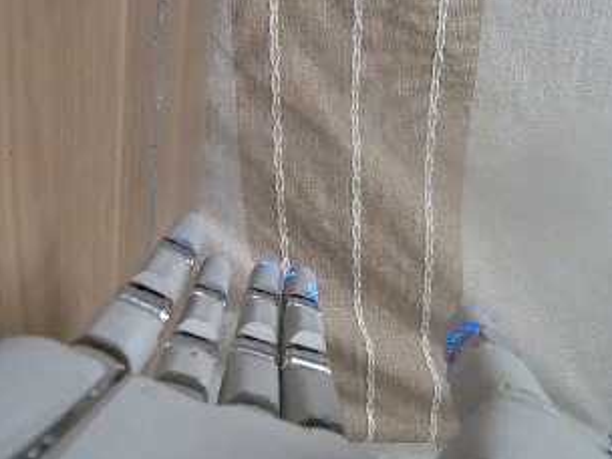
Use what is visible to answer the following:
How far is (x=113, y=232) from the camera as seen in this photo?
0.910ft

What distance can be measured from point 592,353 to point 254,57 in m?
0.668

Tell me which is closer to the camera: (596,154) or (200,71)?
(200,71)

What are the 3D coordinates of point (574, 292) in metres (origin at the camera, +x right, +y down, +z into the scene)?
(0.415, 0.094, 0.703)

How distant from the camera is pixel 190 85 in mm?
480

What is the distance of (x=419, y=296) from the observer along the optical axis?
2.253 ft

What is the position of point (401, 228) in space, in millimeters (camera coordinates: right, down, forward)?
(137, 2, 661)

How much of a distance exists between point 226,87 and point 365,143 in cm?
19.5

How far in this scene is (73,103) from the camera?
21.1cm

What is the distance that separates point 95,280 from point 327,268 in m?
0.447

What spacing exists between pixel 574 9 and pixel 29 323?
2.284ft

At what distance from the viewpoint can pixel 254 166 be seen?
0.631 meters

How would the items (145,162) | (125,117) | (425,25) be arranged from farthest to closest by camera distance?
1. (425,25)
2. (145,162)
3. (125,117)

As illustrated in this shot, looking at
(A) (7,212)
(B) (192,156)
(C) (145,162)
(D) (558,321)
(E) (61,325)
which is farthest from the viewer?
(D) (558,321)

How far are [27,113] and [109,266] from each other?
120 millimetres

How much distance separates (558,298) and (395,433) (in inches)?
12.74

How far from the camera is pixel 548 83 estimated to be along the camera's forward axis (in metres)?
0.639

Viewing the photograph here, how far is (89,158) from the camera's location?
23.2 cm

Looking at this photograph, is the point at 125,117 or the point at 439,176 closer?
the point at 125,117

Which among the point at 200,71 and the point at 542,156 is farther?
the point at 542,156

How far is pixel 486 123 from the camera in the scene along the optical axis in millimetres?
645

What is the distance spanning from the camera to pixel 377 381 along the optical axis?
69.6cm

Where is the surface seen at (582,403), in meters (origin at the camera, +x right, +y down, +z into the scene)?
(0.468, 0.275, 0.746)
